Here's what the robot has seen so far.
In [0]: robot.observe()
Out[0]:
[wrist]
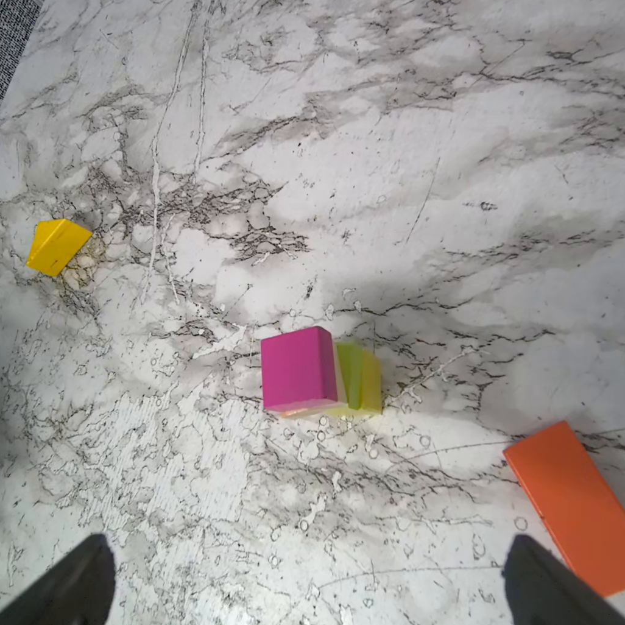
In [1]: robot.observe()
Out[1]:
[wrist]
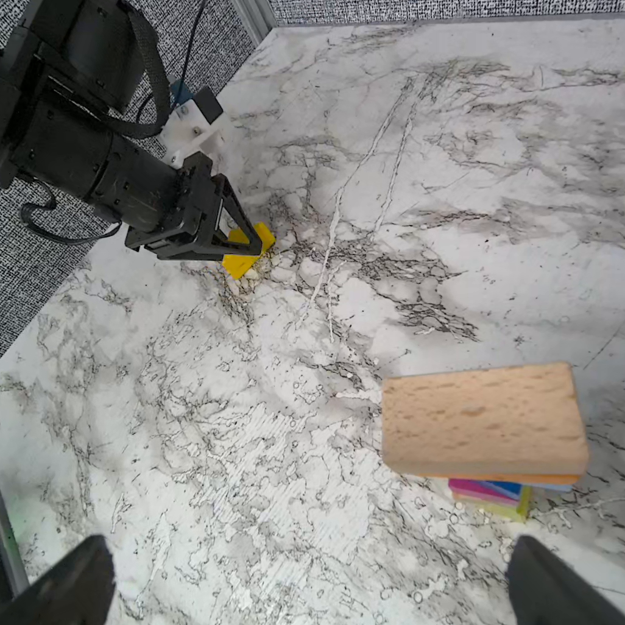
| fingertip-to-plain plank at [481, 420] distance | 2.7 inches |
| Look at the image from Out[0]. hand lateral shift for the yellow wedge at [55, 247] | 9.2 inches left |
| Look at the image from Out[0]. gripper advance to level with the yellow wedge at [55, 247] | 12.2 inches |
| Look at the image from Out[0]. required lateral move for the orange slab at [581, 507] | right |
